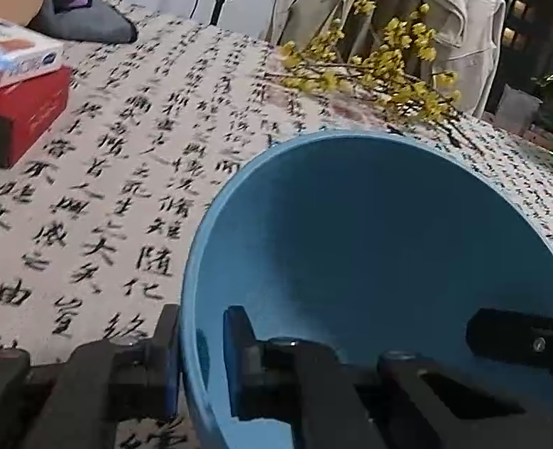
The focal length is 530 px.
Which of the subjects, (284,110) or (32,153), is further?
(284,110)

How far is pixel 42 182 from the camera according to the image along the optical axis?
303 millimetres

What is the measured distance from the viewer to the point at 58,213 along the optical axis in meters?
0.29

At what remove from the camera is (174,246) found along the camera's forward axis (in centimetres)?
30.0

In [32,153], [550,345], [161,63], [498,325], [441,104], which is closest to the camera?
[550,345]

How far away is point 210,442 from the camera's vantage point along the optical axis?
113mm

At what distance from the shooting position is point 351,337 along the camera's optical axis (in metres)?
0.22

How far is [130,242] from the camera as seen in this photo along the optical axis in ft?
0.95

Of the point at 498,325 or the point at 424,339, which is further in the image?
the point at 424,339

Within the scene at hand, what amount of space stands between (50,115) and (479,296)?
1.002 feet

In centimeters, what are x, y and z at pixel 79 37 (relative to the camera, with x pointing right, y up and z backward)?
(-21.2, 20.3, -52.5)

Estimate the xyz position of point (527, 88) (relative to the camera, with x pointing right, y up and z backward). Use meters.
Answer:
(1.957, 0.998, -3.678)

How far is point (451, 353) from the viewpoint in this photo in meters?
0.21

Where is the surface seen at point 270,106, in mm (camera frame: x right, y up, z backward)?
(-5, 122, -540)

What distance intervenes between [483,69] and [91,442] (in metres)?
1.47

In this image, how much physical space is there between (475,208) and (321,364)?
131 millimetres

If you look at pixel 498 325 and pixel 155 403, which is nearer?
pixel 155 403

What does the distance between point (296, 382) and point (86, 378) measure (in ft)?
0.12

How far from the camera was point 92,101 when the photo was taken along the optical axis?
16.05 inches

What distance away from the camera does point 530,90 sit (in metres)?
3.76

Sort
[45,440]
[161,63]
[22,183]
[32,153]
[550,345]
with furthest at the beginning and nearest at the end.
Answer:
[161,63] > [32,153] > [22,183] > [550,345] > [45,440]

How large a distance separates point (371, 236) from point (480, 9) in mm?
1293

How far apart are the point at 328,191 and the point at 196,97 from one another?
1.068 feet
